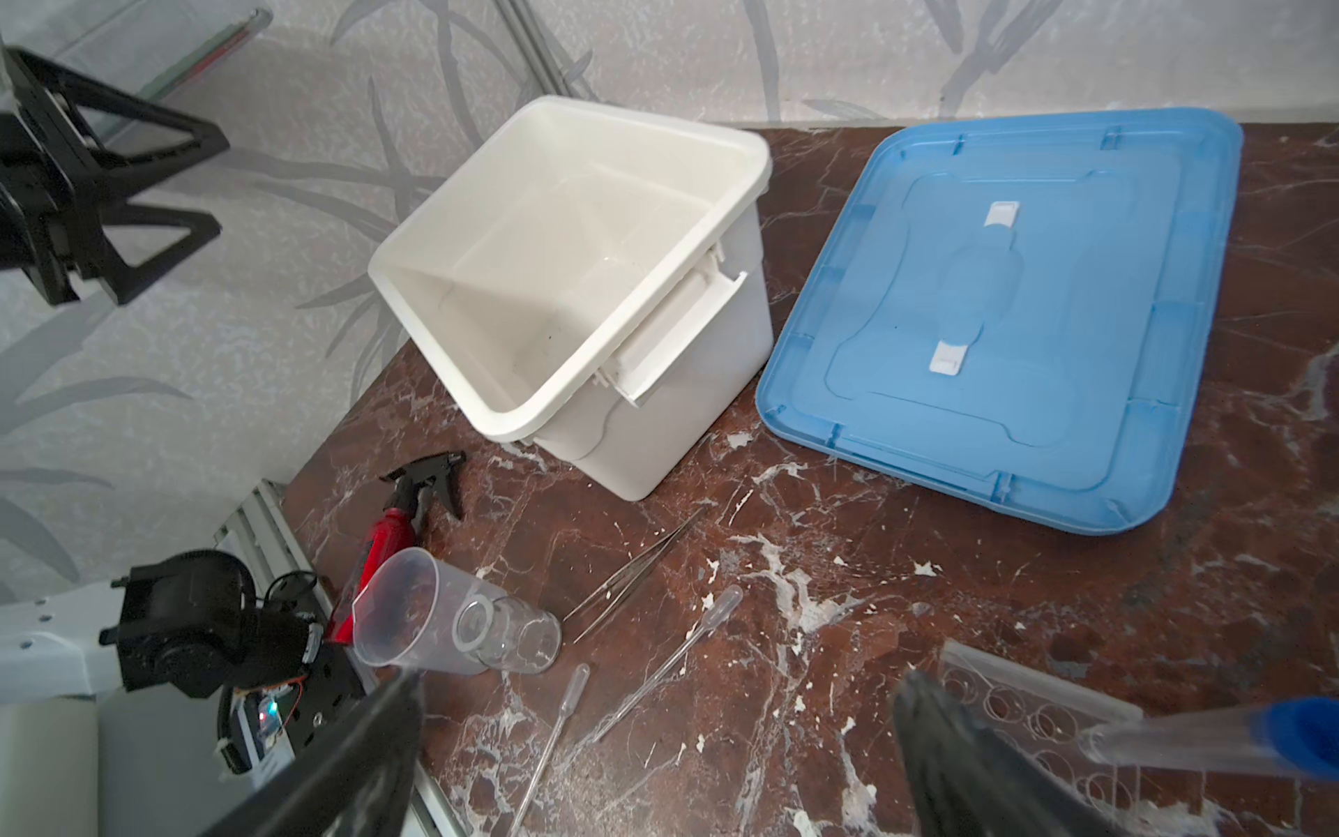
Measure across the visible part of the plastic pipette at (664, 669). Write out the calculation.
Physical size ≈ 14.0 cm
Opposite edges: (597, 742), (741, 588)
Apparent size = √((741 − 597)² + (742 − 588)²) = 211 px
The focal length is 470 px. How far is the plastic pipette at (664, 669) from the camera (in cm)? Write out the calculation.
Distance from the camera = focal length × physical size ÷ apparent size = 470 × 14.0 ÷ 211 = 31.2 cm
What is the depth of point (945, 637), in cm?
27.7
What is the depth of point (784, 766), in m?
0.279
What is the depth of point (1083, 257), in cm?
34.3
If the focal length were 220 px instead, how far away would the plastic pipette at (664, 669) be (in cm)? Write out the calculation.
Distance from the camera = focal length × physical size ÷ apparent size = 220 × 14.0 ÷ 211 = 14.6 cm
